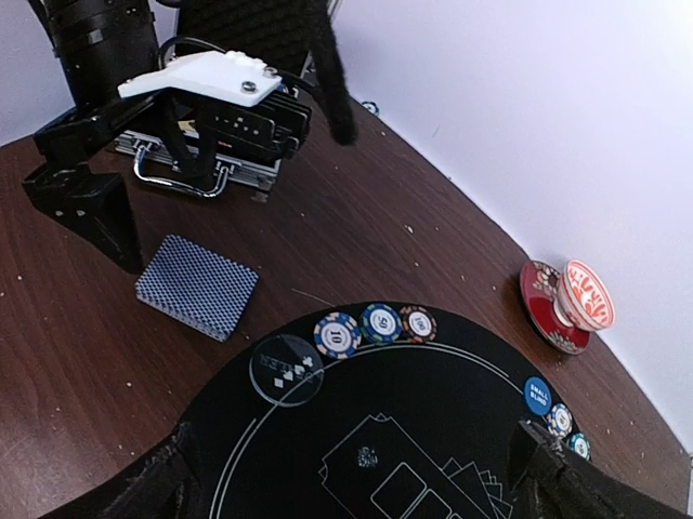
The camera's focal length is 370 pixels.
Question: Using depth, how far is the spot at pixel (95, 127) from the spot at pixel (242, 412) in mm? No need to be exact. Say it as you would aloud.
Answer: two hundred sixteen millimetres

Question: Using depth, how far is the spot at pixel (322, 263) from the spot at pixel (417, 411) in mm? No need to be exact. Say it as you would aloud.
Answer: one hundred seventy-three millimetres

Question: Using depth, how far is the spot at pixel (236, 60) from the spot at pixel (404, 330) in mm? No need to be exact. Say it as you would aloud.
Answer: two hundred seventy-six millimetres

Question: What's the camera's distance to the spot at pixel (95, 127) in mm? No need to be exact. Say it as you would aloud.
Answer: one hundred thirty millimetres

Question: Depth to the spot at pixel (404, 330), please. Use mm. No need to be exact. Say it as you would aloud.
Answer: three hundred forty-nine millimetres

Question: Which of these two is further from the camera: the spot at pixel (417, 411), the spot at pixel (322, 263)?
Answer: the spot at pixel (322, 263)

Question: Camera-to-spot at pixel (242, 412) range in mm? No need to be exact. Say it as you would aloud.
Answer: two hundred fifty-one millimetres

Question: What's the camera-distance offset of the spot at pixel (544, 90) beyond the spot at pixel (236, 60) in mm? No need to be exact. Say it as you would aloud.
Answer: two hundred ninety millimetres

